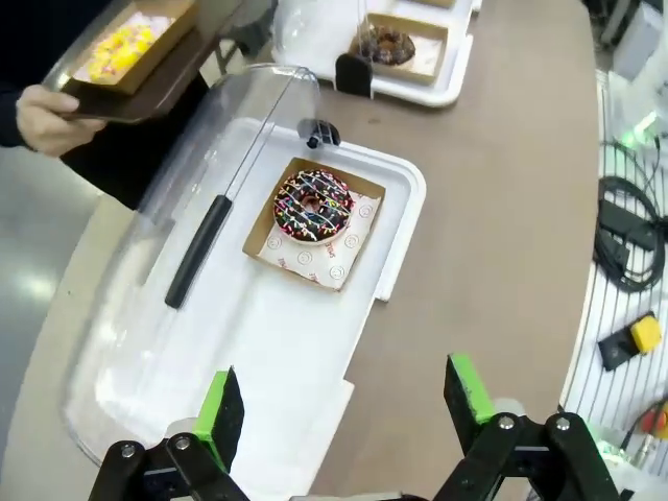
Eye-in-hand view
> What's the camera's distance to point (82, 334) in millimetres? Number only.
290
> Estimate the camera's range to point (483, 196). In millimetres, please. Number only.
475
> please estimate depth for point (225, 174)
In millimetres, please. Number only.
304
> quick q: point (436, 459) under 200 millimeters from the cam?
nope
